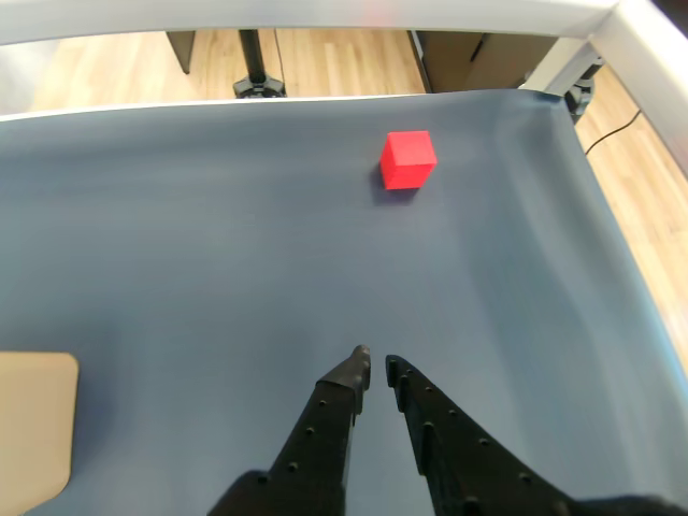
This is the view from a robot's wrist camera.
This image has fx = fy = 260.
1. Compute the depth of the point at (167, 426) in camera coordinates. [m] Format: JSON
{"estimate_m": 0.211}
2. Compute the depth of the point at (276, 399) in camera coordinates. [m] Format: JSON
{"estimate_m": 0.220}
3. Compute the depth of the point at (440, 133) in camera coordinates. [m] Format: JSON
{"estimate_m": 0.295}
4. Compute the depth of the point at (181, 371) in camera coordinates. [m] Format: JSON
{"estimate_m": 0.220}
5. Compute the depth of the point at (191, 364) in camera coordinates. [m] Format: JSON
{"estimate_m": 0.222}
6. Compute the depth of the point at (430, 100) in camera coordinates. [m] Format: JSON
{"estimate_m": 0.305}
